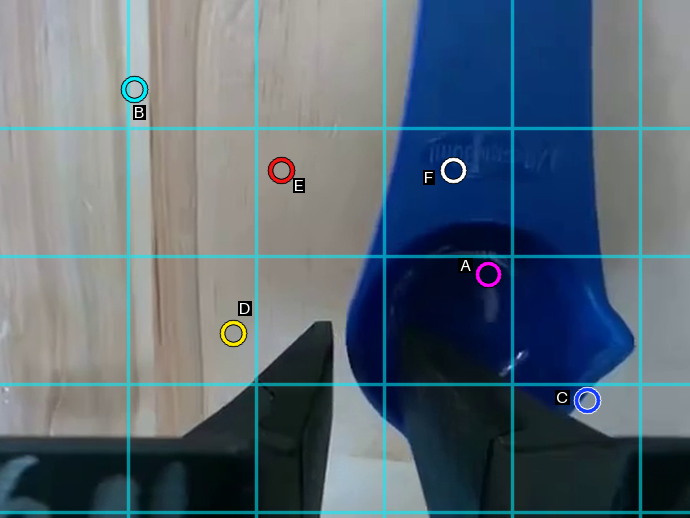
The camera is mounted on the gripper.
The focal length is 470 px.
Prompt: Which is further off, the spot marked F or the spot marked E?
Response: The spot marked E

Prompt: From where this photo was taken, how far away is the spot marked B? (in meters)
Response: 0.114 m

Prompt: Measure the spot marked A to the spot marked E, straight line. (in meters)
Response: 0.056 m

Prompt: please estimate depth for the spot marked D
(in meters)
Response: 0.128 m

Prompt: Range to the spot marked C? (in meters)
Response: 0.129 m

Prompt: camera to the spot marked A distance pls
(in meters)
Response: 0.109 m

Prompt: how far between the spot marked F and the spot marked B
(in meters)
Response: 0.080 m

